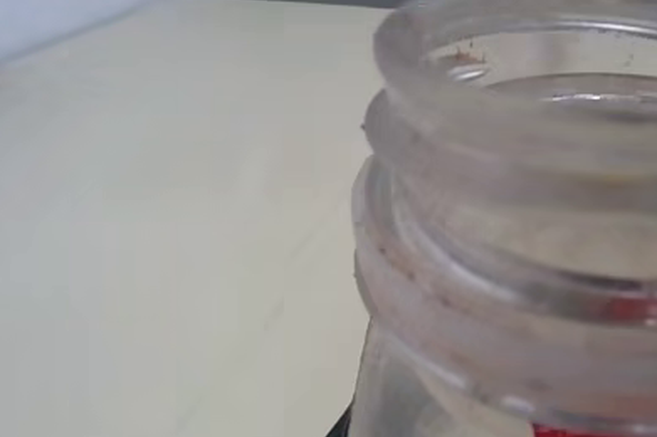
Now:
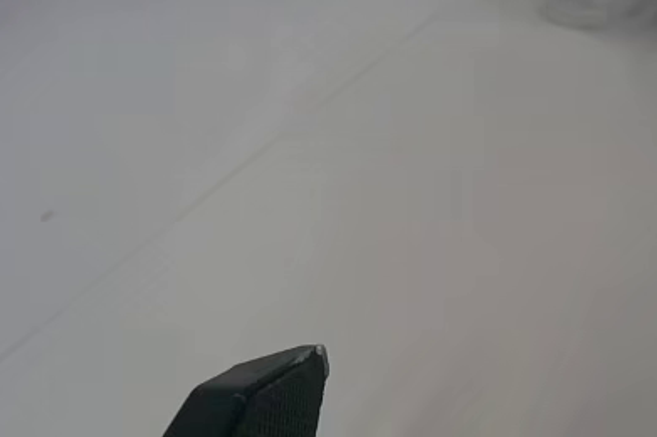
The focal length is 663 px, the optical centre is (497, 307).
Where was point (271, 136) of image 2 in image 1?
[221, 365]
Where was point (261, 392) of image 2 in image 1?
on the gripper
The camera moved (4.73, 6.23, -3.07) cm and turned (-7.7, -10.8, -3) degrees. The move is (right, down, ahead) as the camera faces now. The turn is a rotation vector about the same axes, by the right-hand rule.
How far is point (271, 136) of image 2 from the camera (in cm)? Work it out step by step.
Same point in image 1: (221, 365)
Lens distortion: small
Corrected for the turn = (221, 365) rotated by (7.7, 10.8, 3) degrees = (359, 264)
Disparity in y = 264 - 136 = 128 px
Pixels from centre = 264 - 307 = -43 px
Depth = (focal length × move down - pixels from centre × move ahead) / disparity = (663 × 6.23 - (-43) × (-3.07)) / 128 = (4130.49 - 132.01) / 128 = 3998.48 / 128 = 31.2 cm
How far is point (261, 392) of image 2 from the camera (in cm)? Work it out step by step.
Same point in image 1: it moves with the camera, so can't triangulate
Estimated depth ≈ 7.8 cm
